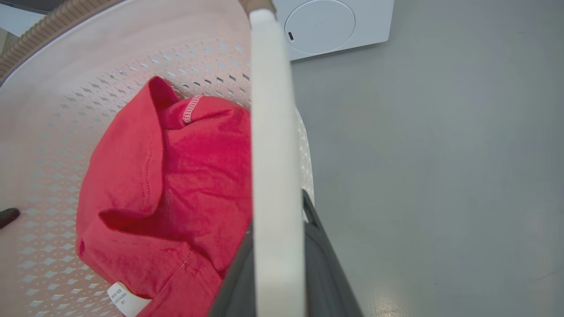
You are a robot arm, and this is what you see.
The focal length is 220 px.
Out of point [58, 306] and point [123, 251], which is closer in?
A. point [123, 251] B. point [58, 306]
A
